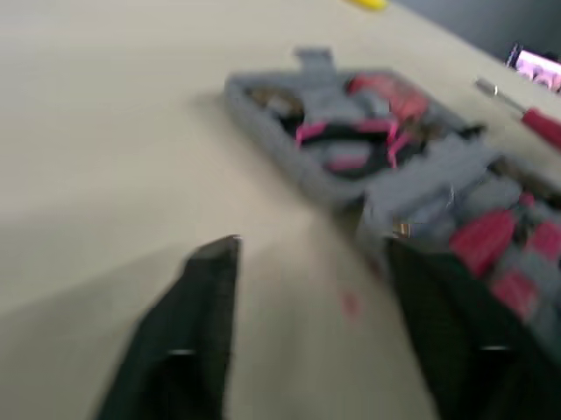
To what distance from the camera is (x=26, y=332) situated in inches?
3.98

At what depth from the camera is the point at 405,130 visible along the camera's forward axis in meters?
0.244

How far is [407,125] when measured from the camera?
252 mm

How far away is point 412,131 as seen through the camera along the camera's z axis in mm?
246

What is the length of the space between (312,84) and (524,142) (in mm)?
261

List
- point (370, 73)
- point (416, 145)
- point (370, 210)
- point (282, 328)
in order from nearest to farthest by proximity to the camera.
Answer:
point (282, 328) → point (370, 210) → point (416, 145) → point (370, 73)

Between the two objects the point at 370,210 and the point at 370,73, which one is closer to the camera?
the point at 370,210

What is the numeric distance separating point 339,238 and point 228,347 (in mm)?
98

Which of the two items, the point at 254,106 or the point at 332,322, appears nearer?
the point at 332,322

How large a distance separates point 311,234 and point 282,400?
3.08 inches

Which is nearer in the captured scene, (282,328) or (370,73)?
(282,328)

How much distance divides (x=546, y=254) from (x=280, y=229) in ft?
0.472

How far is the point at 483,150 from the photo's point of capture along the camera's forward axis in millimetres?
258

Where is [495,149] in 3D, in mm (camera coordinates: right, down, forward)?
(164, -48, 267)

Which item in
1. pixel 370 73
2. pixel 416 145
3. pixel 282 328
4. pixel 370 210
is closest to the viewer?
pixel 282 328

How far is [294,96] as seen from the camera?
0.236 m

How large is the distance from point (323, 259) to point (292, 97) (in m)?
0.127

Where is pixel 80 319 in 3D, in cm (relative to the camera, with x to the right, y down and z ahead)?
(-6.4, 3.4, 10.8)

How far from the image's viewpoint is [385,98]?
0.278 metres

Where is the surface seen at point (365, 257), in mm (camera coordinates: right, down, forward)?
(38, 22, 163)

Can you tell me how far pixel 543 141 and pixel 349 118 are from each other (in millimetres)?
297

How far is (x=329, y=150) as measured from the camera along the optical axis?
20.3 cm

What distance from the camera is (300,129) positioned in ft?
0.670
